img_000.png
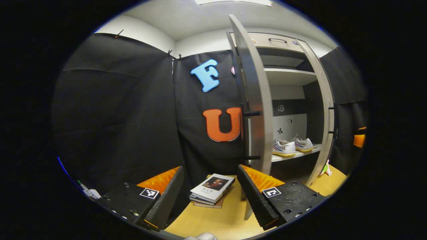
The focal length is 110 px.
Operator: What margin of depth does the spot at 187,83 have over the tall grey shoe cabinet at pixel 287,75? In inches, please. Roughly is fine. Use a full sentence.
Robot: The range offset of the spot at 187,83 beyond the tall grey shoe cabinet at pixel 287,75 is 22 inches.
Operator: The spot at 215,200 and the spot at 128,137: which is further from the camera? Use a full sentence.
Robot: Between the spot at 128,137 and the spot at 215,200, the one that lies farther from the camera is the spot at 128,137.
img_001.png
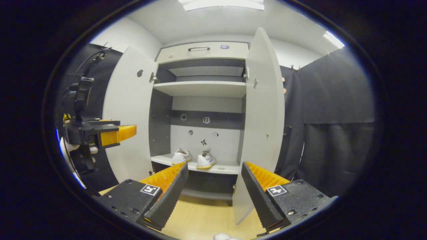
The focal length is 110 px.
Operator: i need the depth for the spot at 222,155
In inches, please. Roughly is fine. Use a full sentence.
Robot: The z-distance from the camera to the spot at 222,155 is 27 inches.
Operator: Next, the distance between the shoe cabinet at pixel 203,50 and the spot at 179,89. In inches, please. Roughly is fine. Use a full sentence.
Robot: The shoe cabinet at pixel 203,50 and the spot at 179,89 are 11 inches apart.
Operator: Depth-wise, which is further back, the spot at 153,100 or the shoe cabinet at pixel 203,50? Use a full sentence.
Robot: Of the spot at 153,100 and the shoe cabinet at pixel 203,50, the one with the larger depth is the spot at 153,100.
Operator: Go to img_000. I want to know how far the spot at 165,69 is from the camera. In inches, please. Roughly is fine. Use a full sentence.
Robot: From the lens, the spot at 165,69 is about 32 inches away.
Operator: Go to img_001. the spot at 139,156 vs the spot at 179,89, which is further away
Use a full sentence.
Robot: Looking at the spot at 139,156 and the spot at 179,89, the one further back is the spot at 179,89.
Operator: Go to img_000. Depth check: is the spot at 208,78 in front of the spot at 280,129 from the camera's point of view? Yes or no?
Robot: No
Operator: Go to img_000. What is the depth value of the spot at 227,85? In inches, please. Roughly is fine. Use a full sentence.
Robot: The spot at 227,85 has a depth from the camera of 36 inches.
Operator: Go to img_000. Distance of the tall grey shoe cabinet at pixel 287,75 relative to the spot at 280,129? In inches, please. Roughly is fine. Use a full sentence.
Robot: The 3D distance between the spot at 280,129 and the tall grey shoe cabinet at pixel 287,75 comes to 15 inches.
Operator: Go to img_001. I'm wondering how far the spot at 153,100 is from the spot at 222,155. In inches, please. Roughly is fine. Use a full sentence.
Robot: The distance of the spot at 222,155 from the spot at 153,100 is about 23 inches.
